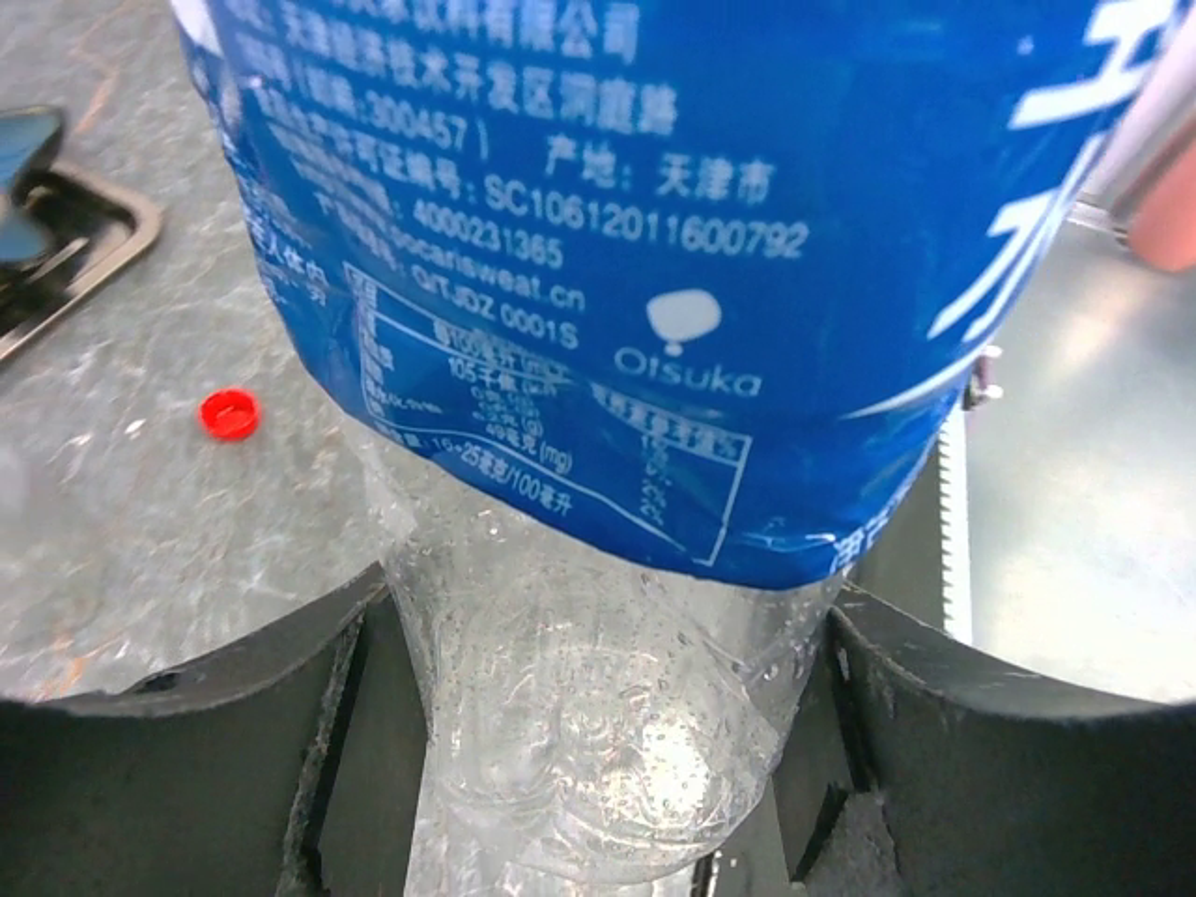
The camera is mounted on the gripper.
Prompt: Is the red cap at (232, 413) more than 2 cm in width? Write 1 for yes and 0 for no.
Response: 1

